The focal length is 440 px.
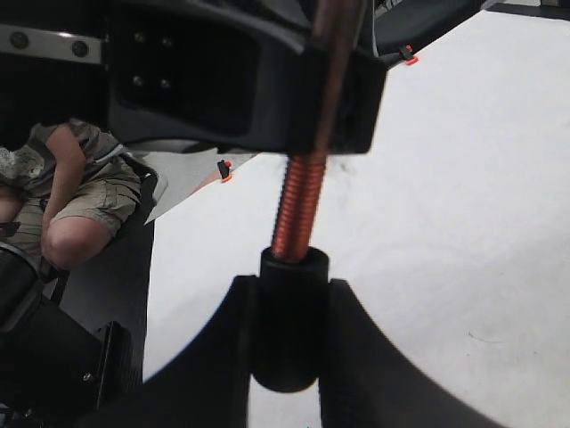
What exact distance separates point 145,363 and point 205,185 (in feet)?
1.038

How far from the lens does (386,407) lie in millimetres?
66

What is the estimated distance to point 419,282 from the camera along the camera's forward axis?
333mm

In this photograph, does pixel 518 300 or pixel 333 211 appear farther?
pixel 333 211

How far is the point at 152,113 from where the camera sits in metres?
0.119

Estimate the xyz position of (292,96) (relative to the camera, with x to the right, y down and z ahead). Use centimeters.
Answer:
(0.1, -2.0, 8.7)

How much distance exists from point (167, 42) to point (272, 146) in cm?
5.1

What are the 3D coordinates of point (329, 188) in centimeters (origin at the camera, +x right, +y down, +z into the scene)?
(4.8, -0.7, 49.7)

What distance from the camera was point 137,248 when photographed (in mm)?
631

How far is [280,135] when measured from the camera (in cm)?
9.0

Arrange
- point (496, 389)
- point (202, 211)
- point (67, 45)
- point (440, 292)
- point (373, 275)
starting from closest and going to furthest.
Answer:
1. point (67, 45)
2. point (496, 389)
3. point (440, 292)
4. point (373, 275)
5. point (202, 211)

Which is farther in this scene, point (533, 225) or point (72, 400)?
point (72, 400)

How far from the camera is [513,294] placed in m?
0.286

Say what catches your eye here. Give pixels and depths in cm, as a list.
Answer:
- black sleeve (289, 308): 10.6 cm

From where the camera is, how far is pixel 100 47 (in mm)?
130

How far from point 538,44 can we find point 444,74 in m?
0.104

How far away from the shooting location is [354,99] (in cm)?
9.8

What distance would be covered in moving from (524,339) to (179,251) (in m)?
0.418
